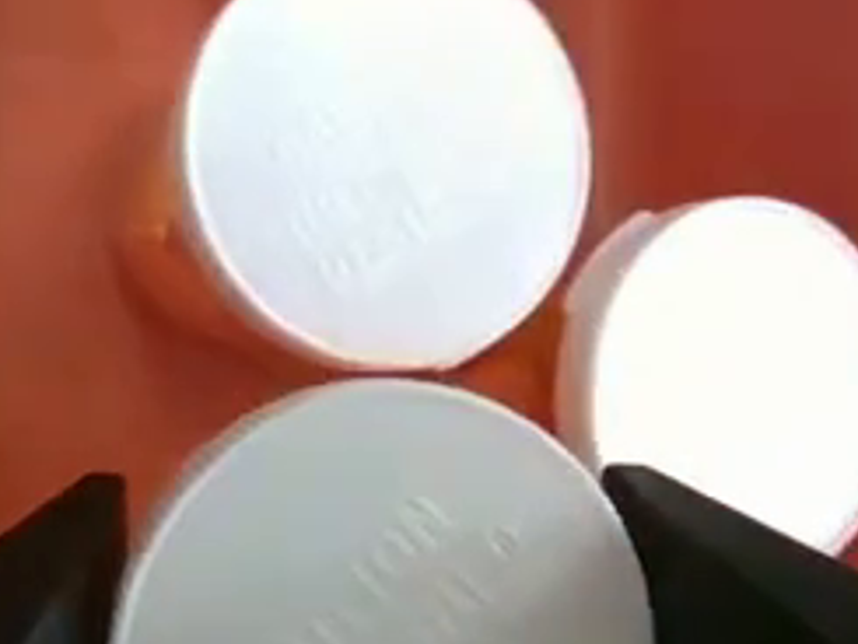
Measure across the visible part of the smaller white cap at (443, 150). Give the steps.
True size ≈ 4.5 cm
Opposite edges: (176, 150), (590, 150)
Apparent size = 590 - 176 = 414 px
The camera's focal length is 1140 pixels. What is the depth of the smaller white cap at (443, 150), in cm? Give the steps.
Distance = focal length · true size / apparent size = 1140 · 4.5 / 414 = 12.4 cm
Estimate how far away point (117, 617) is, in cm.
8.8
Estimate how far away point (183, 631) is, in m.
0.082
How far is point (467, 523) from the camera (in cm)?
8.7
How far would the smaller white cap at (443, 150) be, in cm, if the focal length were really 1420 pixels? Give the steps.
Distance = focal length · true size / apparent size = 1420 · 4.5 / 414 = 15.4 cm
